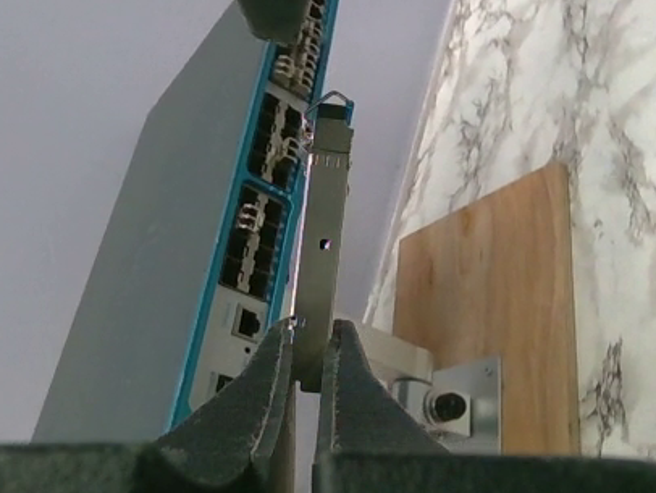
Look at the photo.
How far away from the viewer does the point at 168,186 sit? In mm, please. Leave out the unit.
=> 443
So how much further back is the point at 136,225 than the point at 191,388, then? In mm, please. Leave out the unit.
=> 207
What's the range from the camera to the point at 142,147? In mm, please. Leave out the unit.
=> 602
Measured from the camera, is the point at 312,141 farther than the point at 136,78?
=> Nope
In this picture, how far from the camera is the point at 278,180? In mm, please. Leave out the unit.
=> 345
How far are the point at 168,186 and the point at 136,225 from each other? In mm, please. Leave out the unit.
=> 56
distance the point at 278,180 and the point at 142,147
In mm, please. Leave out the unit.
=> 302
